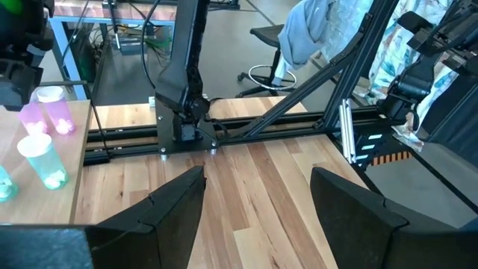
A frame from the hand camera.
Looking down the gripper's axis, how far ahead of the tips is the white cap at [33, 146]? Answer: about 4.6 inches
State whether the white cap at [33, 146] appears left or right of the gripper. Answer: left
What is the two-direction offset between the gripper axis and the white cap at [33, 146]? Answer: left by 8.3 inches; down by 1.3 inches
